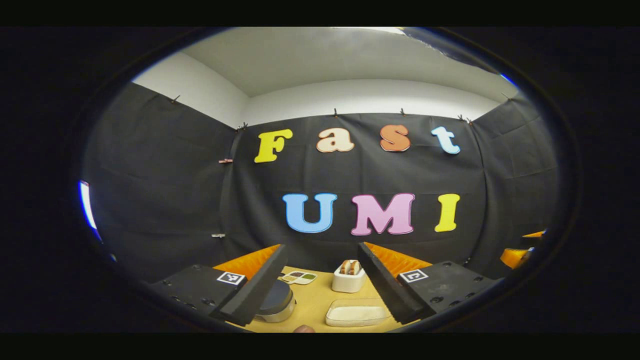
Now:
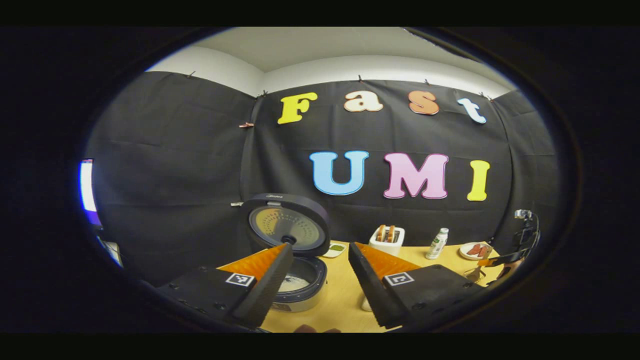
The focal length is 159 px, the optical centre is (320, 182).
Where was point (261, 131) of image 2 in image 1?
[239, 168]
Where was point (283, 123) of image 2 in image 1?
[259, 162]
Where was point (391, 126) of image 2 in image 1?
[360, 166]
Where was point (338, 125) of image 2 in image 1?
[309, 167]
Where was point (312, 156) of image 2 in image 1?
[285, 197]
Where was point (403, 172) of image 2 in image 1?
[369, 213]
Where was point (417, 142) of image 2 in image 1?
[384, 183]
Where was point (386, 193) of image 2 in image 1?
[353, 231]
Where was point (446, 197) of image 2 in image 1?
[413, 232]
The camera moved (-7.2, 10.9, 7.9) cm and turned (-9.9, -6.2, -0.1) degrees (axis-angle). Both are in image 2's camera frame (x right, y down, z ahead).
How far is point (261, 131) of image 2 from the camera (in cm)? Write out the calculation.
In image 1: (239, 168)
Lens distortion: too large to triangulate
Estimated depth ≈ 117.7 cm
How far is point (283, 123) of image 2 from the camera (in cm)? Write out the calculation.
In image 1: (259, 162)
Lens distortion: too large to triangulate
Estimated depth ≈ 111.5 cm
